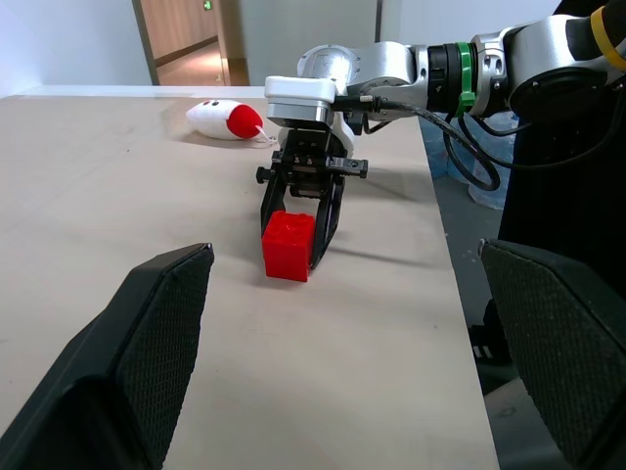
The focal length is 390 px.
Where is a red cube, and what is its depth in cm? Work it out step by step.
Pixel: (290, 232)
Edges: (282, 278), (291, 213)
Size in the image = √((291 - 282)² + (278 - 213)²) = 66 px
True size ≈ 4.7 cm
Distance = focal length × true size / size in the image = 390 × 4.7 / 66 = 27.8 cm
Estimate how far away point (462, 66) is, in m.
0.318
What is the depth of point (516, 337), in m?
0.084
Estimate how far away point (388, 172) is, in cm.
42.1
